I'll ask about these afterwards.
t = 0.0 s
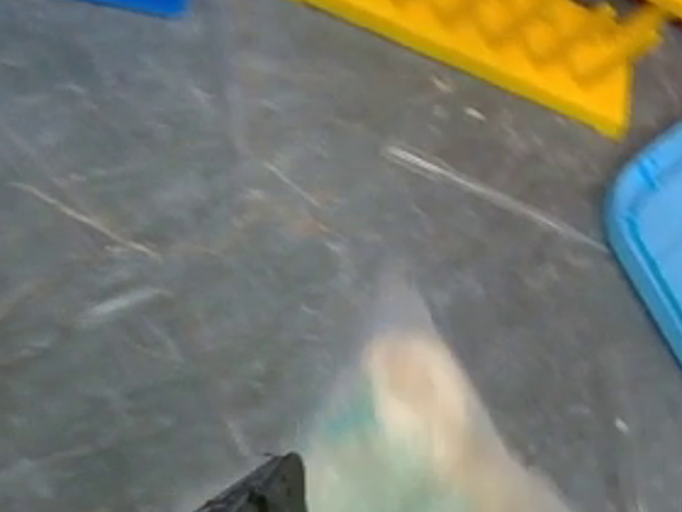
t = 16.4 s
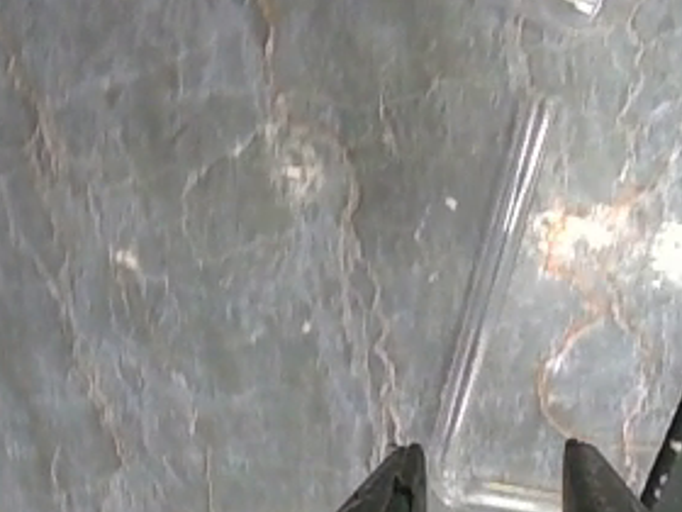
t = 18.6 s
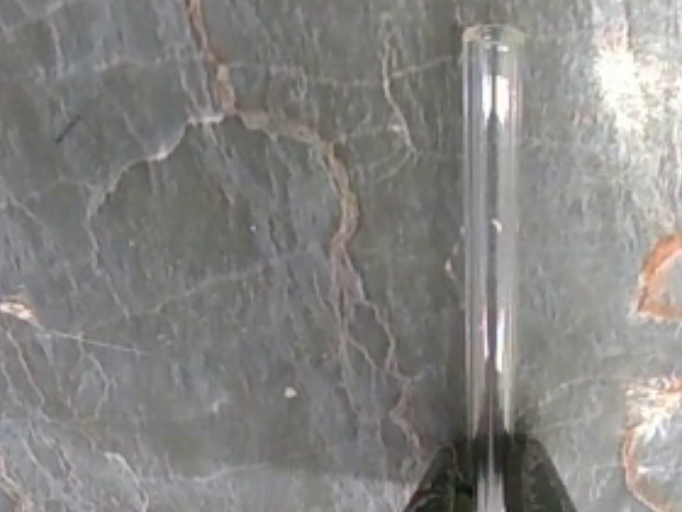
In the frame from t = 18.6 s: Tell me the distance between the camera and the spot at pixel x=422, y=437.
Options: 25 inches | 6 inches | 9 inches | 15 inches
6 inches
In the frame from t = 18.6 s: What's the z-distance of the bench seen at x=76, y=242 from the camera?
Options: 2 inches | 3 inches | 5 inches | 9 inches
5 inches
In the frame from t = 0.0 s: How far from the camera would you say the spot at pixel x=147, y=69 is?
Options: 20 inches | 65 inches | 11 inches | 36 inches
20 inches
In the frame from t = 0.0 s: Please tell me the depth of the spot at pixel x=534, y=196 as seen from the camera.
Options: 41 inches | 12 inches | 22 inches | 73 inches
22 inches
